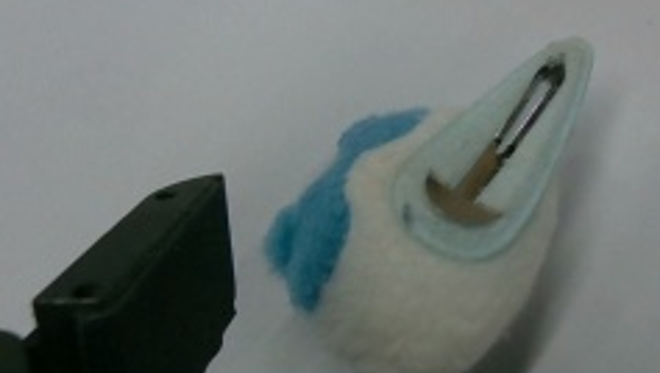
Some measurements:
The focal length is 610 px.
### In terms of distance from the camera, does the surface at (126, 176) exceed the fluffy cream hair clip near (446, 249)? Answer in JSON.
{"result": true}

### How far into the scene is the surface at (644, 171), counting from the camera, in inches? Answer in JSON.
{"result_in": 5.9}

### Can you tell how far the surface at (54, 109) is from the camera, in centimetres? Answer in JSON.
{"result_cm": 21.8}

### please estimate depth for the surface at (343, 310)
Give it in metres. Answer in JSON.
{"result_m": 0.120}

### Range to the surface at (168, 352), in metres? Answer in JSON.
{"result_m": 0.080}

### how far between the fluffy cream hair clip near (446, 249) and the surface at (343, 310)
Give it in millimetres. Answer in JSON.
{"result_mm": 23}

